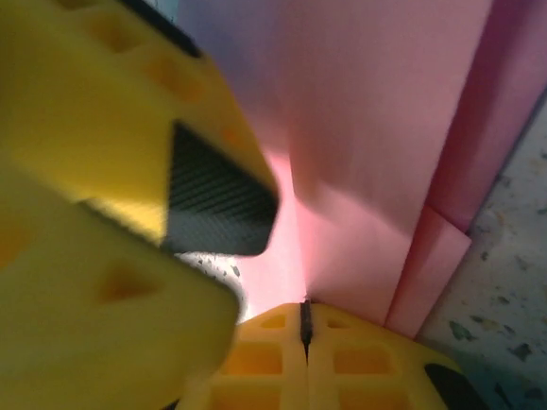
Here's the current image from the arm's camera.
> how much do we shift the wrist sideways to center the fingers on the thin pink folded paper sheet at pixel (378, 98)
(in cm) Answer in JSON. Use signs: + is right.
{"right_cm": 1.2}
